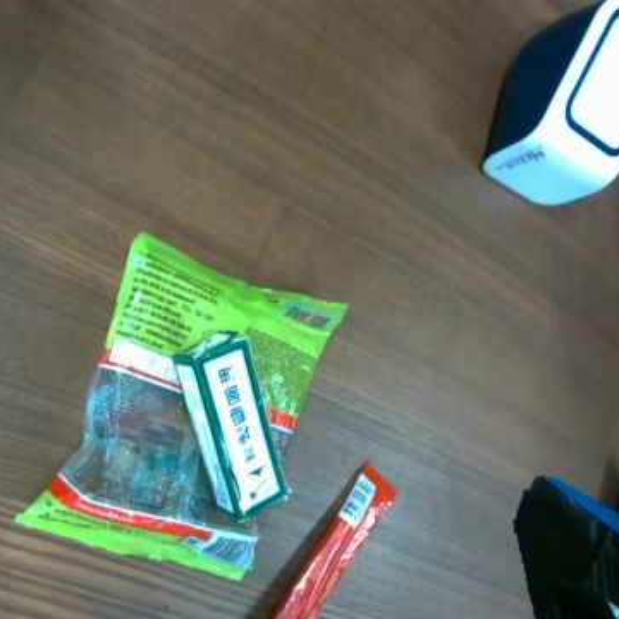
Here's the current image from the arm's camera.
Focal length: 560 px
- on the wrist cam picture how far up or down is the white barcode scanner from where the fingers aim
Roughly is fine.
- Looks like 56mm up.
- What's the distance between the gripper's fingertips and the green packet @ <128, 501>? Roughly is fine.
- Distance is 205mm.
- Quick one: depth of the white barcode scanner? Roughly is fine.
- That's 372mm.
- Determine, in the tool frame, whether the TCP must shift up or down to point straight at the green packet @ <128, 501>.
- It's down in the gripper's frame.
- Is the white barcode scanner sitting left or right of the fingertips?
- The answer is right.
